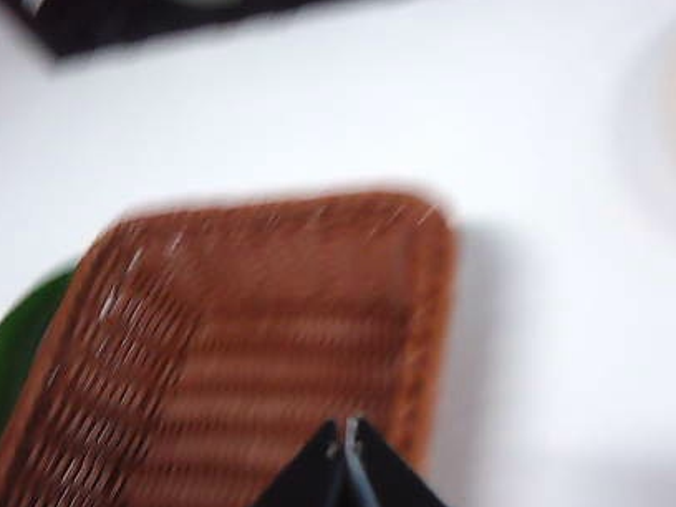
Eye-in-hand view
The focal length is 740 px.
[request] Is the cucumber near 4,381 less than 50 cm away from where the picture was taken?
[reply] yes
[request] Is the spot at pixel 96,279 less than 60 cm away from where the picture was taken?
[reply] yes
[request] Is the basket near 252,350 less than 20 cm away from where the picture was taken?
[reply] no
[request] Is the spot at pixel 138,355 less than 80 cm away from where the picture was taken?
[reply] yes
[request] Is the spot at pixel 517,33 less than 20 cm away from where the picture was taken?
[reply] no
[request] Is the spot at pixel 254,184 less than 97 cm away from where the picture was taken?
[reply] yes
